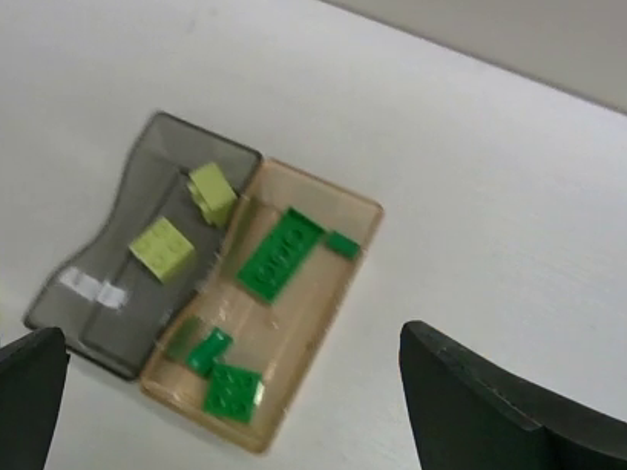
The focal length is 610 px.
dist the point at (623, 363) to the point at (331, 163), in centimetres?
around 23.1 cm
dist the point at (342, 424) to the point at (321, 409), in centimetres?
around 1.6 cm
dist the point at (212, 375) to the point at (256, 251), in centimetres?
around 8.8 cm
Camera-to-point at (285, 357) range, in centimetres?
around 39.3 cm
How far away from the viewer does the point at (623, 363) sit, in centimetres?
around 39.8 cm
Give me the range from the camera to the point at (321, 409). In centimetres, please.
around 38.3 cm
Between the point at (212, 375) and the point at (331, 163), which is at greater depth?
the point at (331, 163)
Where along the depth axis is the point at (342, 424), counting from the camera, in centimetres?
around 37.9 cm
